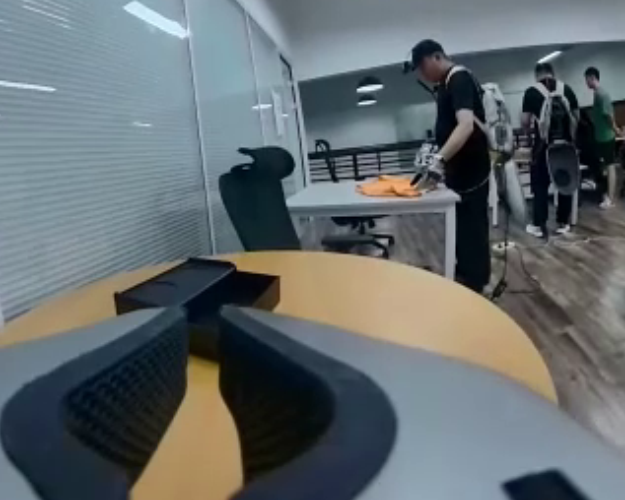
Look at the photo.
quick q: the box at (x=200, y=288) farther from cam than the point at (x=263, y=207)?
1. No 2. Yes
1
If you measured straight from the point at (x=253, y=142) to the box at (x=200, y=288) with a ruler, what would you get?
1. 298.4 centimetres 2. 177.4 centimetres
2
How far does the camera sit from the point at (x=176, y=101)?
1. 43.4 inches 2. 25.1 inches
1
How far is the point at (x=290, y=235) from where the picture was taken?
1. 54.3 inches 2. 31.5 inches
1
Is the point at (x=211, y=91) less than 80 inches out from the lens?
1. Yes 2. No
1
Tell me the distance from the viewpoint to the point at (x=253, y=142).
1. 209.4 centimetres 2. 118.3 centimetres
1
